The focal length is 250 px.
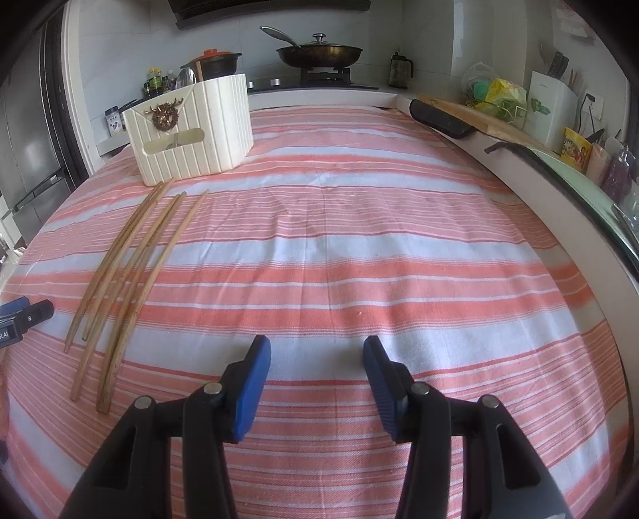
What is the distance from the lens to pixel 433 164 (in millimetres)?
289

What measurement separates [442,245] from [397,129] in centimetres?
36.0

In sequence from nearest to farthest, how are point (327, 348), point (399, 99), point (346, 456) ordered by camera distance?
1. point (346, 456)
2. point (327, 348)
3. point (399, 99)

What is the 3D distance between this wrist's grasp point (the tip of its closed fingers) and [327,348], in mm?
7

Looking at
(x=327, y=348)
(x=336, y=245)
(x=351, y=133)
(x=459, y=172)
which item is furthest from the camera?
(x=351, y=133)

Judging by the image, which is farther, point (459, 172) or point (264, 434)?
point (459, 172)

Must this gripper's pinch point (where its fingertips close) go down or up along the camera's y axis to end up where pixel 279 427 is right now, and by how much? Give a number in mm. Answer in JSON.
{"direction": "down", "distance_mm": 34}

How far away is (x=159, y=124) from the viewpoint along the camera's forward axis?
21.2cm

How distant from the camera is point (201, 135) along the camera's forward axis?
236 mm

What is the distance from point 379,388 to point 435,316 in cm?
6.9

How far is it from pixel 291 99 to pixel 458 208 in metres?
0.586

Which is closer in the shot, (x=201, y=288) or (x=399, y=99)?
(x=201, y=288)

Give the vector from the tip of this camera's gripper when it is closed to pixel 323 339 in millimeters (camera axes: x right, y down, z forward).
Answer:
(3, -2, 0)

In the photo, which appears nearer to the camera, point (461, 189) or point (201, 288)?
point (201, 288)

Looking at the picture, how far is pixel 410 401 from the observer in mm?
72

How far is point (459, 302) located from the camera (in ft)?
0.459

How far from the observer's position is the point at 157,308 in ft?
0.469

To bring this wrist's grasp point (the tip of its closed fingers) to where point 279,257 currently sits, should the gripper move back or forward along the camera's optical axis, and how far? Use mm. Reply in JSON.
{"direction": "forward", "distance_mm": 43}

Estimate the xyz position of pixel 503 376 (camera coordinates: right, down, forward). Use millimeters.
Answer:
(111, 59, 104)

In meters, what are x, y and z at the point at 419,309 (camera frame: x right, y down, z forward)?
(0.063, 0.020, 0.138)

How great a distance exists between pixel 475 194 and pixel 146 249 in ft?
1.170

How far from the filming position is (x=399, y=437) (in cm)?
6.4

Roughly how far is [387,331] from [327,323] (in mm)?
34

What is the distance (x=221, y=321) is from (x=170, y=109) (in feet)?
0.852

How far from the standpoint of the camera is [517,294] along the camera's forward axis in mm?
140

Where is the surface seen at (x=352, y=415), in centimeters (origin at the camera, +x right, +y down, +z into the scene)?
(1.7, 6.6, 10.1)

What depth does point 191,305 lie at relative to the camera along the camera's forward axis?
14.5 centimetres
